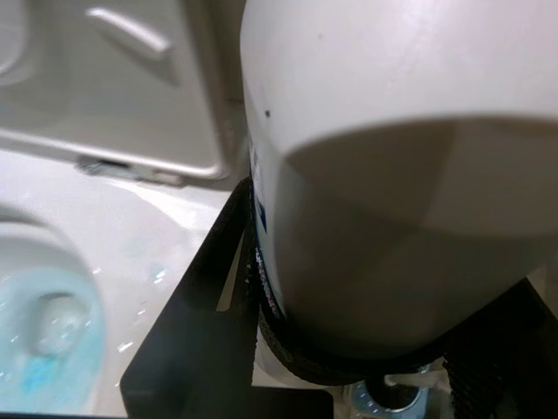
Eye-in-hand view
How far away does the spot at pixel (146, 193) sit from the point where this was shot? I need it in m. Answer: Roughly 0.408 meters.
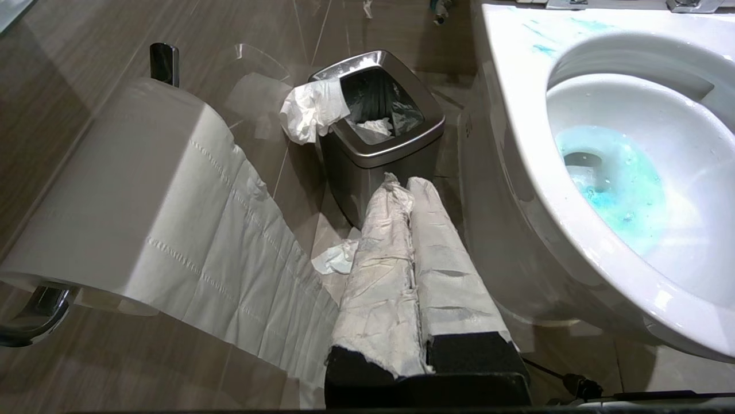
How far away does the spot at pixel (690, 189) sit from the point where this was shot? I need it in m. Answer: Roughly 0.514 meters.
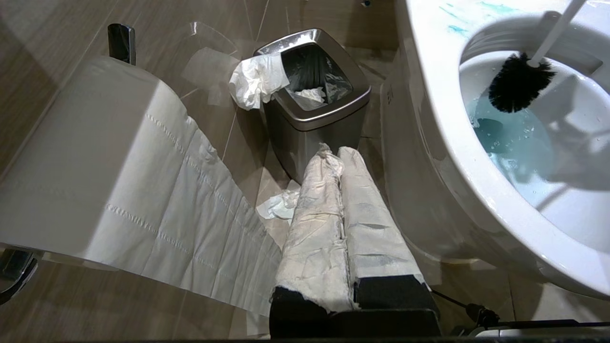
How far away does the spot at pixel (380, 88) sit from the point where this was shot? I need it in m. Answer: Roughly 1.008 meters.
